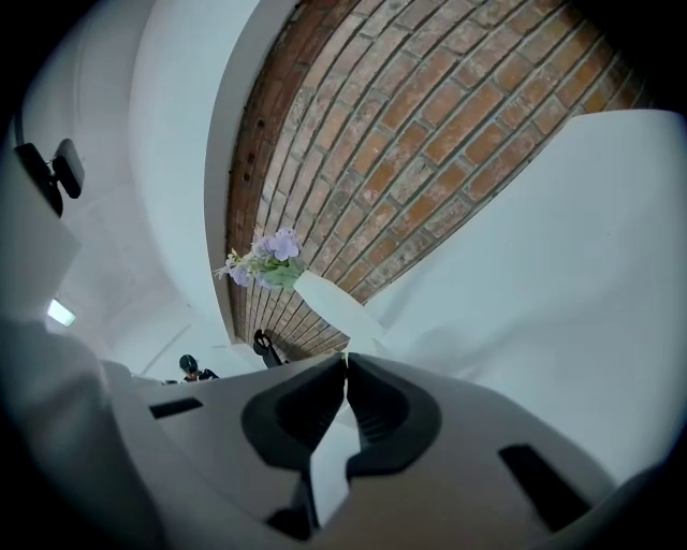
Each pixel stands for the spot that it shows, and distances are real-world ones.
The segment joining pixel 222,360 and pixel 219,256 has a length of 1.973 metres.
The segment joining pixel 352,145 and pixel 478,197 has a length of 0.311 metres.
The segment joining pixel 319,167 and pixel 296,211 has a length of 0.161 metres.
In the depth comparison of pixel 478,197 and pixel 222,360, the closer one is pixel 478,197.
Of the two, pixel 341,200 and pixel 296,211, the farther is pixel 296,211.
Depth-wise, of pixel 219,256 and pixel 352,145, the nearer is pixel 352,145.
